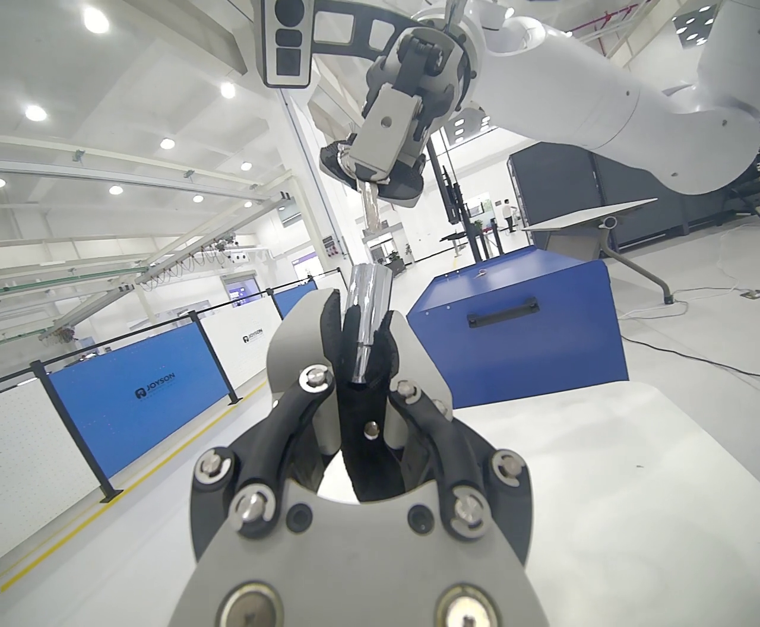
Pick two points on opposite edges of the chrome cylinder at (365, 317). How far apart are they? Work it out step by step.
Physical size ≈ 5.2 cm
Edge pixels: (355, 382), (374, 263)
Apparent size = √((374 − 355)² + (382 − 263)²) = 121 px
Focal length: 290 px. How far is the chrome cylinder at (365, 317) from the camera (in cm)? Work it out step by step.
Distance from the camera = focal length × physical size / apparent size = 290 × 5.2 / 121 = 12.5 cm
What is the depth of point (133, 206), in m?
4.934
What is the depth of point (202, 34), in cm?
329.2
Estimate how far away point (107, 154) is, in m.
3.569
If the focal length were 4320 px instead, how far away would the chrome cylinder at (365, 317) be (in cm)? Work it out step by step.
Distance from the camera = focal length × physical size / apparent size = 4320 × 5.2 / 121 = 185.7 cm
